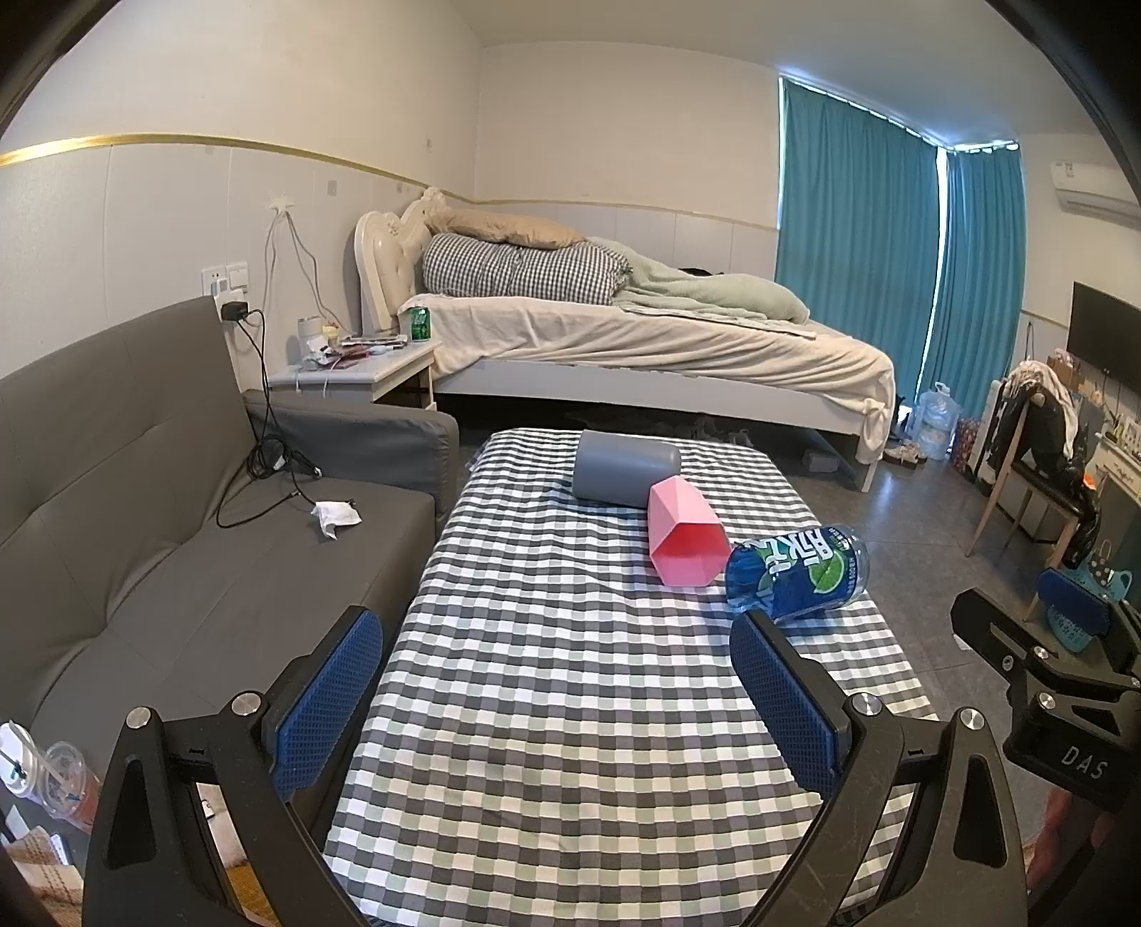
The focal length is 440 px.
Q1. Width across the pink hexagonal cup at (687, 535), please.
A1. 5.9 cm.

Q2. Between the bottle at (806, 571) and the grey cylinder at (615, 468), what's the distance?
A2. 20.8 cm.

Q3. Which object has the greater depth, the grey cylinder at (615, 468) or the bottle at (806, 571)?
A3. The grey cylinder.

